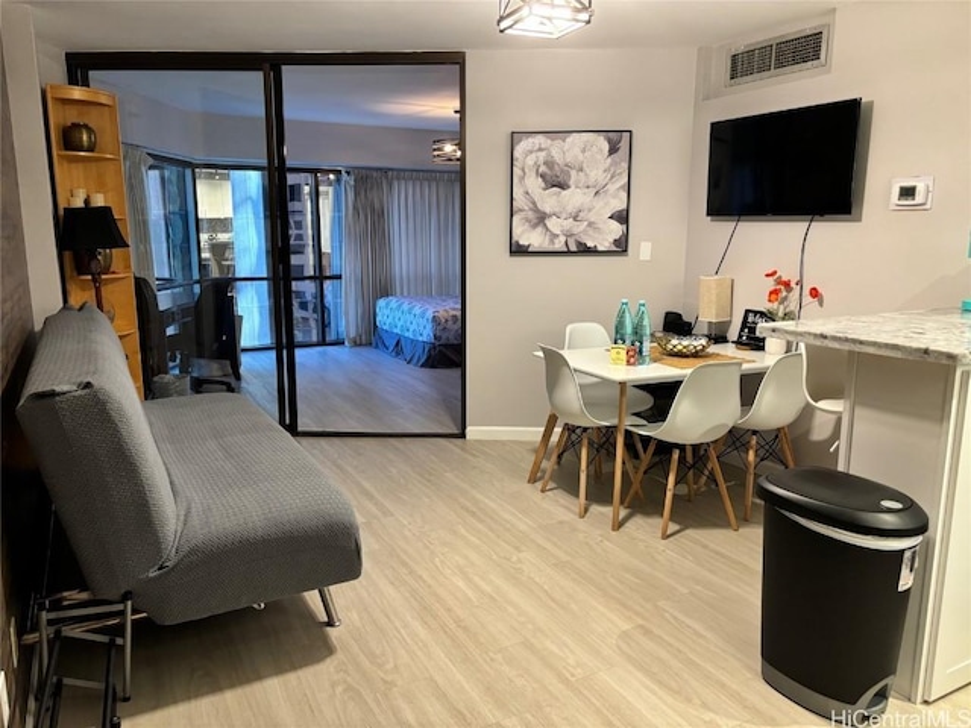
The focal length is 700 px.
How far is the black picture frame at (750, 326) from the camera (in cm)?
392.8
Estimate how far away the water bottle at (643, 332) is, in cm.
346.7
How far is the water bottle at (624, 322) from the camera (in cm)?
352.1
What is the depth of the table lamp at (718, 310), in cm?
401.2
